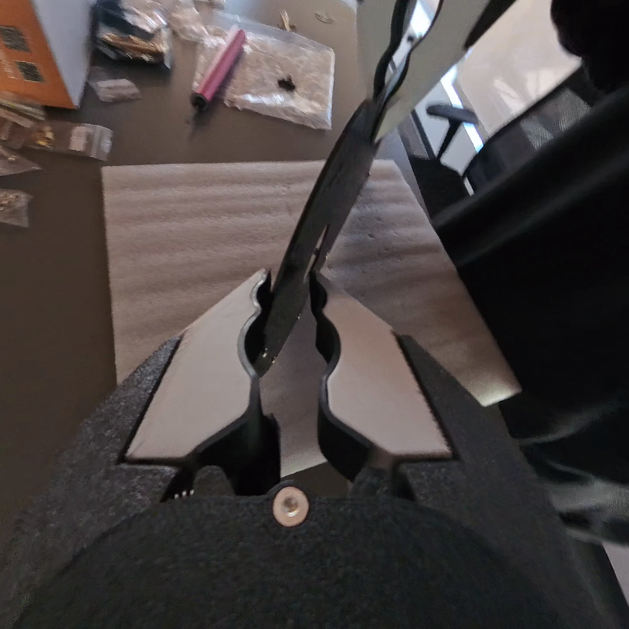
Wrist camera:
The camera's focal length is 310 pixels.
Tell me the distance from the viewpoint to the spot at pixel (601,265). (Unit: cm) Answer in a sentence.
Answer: The spot at pixel (601,265) appears at a camera distance of 24.2 centimeters.
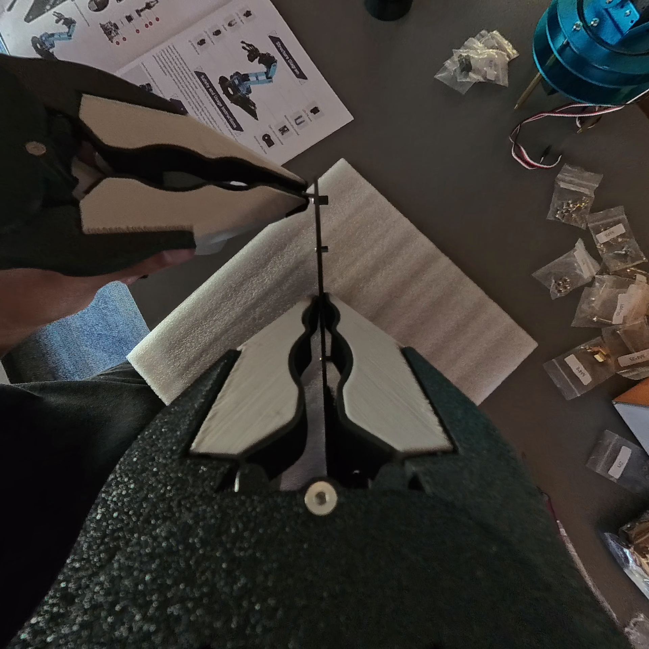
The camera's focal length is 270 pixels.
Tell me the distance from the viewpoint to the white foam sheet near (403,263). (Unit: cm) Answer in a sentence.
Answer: The white foam sheet near (403,263) appears at a camera distance of 28.5 centimeters.
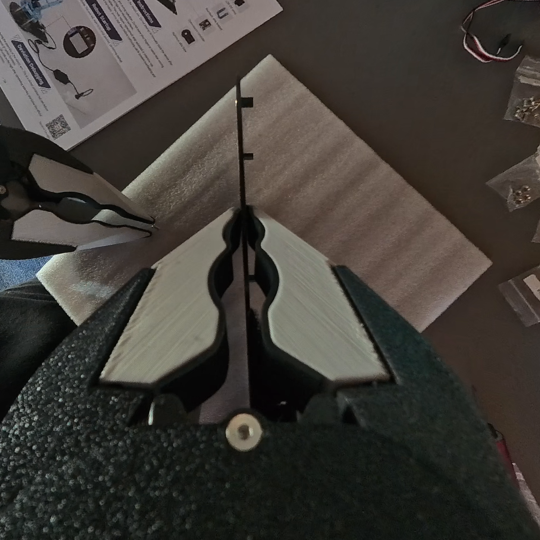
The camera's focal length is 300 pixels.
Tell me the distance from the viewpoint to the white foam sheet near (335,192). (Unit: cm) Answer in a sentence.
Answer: The white foam sheet near (335,192) appears at a camera distance of 27.8 centimeters.
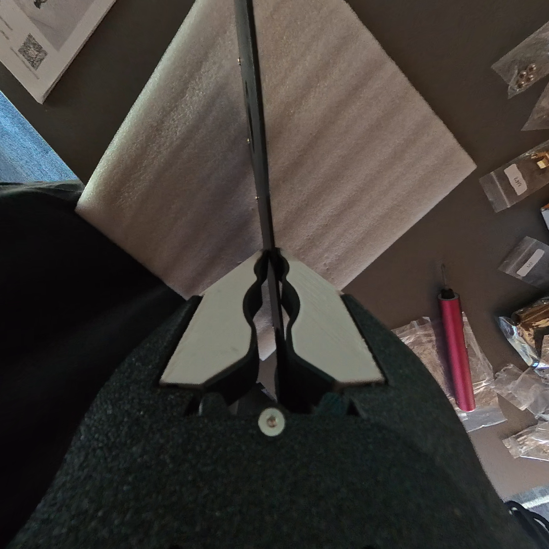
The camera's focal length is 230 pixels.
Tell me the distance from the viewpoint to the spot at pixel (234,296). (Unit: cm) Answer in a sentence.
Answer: The spot at pixel (234,296) appears at a camera distance of 9.4 centimeters.
